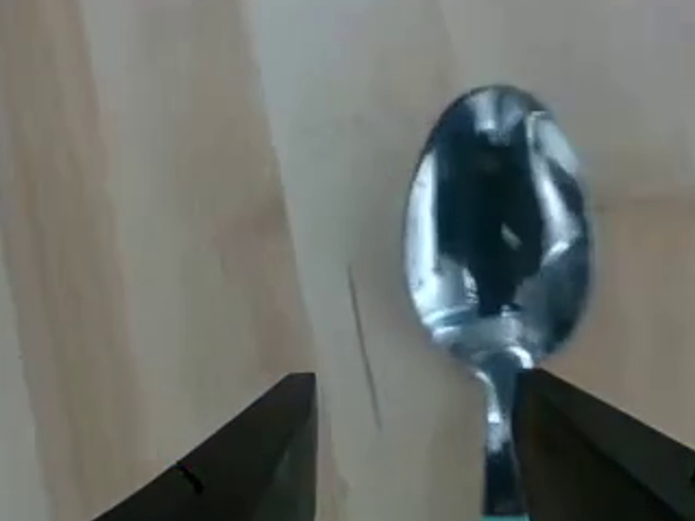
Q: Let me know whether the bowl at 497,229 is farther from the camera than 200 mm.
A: no
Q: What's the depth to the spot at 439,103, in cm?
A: 16.4 cm
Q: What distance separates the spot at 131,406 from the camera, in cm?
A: 16.9 cm
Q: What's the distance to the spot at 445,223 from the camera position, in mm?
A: 140 mm
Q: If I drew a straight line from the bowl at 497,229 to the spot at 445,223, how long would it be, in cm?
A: 1.0 cm
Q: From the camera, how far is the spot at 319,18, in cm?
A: 17.4 cm
